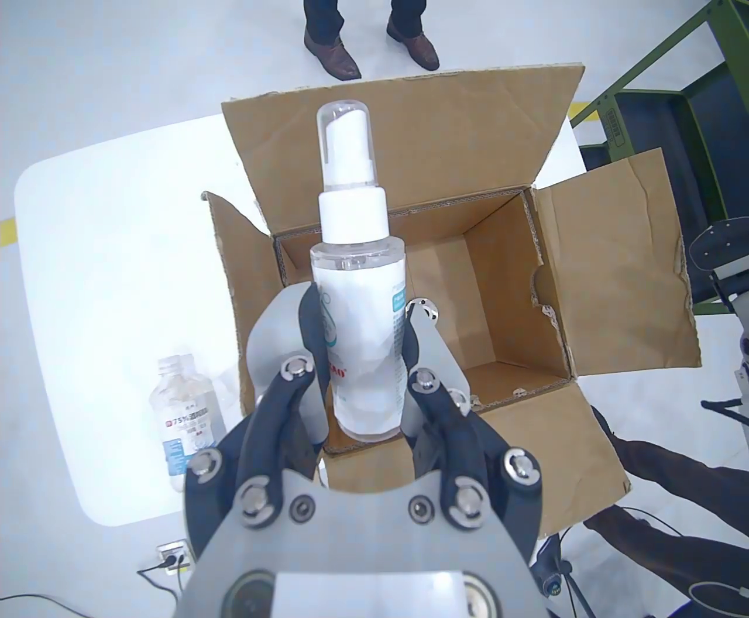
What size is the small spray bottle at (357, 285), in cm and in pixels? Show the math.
Actual size ≈ 14.2 cm
Edges: (355, 101), (360, 441)
Size in pixels = √((360 - 355)² + (441 - 101)²) = 340 px
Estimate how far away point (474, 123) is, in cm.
23.9
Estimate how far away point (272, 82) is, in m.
1.070
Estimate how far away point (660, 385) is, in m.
1.211
